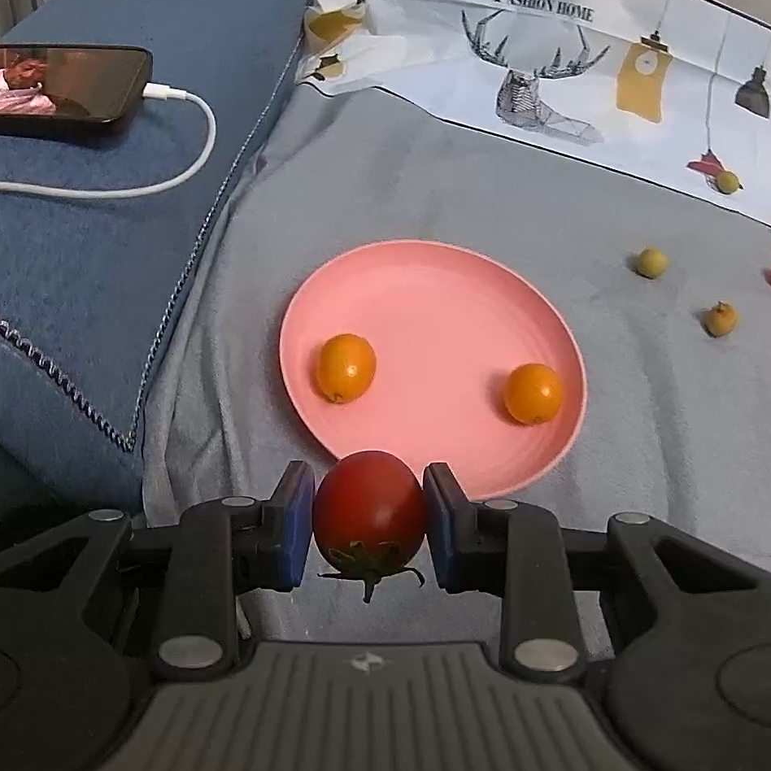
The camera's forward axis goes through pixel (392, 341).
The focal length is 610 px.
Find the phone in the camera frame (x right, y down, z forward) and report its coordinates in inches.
(-7.2, -5.0, 10.3)
